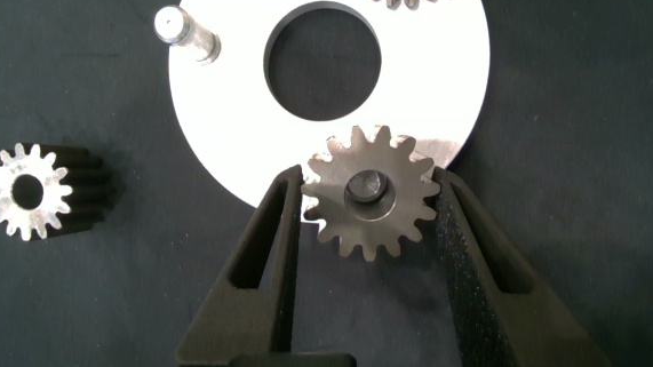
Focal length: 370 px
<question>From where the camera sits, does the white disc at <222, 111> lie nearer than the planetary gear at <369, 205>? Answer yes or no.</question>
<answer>no</answer>
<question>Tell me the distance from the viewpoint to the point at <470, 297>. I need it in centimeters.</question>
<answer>8.6 centimeters</answer>
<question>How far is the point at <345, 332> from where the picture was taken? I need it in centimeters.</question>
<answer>16.9 centimeters</answer>
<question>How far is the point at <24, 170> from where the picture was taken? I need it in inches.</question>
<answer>6.4 inches</answer>
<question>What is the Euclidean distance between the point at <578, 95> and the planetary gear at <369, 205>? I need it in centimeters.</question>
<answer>10.9 centimeters</answer>
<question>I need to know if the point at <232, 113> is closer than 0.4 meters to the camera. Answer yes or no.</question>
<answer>yes</answer>
